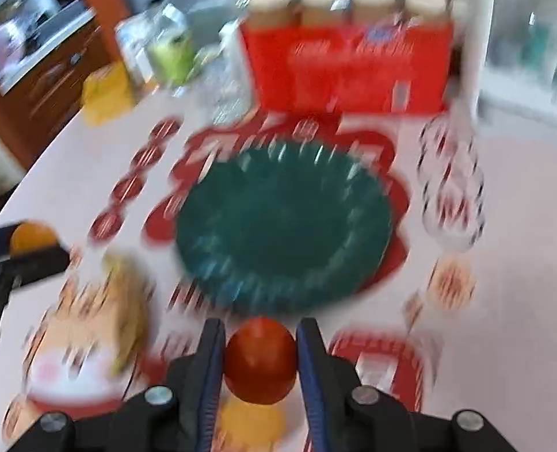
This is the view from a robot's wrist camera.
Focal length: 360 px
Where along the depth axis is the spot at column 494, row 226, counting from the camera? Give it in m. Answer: 0.363 metres
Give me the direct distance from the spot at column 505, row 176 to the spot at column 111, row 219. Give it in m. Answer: 0.550 metres
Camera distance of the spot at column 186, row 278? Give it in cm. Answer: 38.4 centimetres
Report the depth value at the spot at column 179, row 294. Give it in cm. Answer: 37.3 centimetres
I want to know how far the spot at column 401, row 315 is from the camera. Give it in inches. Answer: 12.7 inches
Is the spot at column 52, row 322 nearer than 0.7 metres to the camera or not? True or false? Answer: true
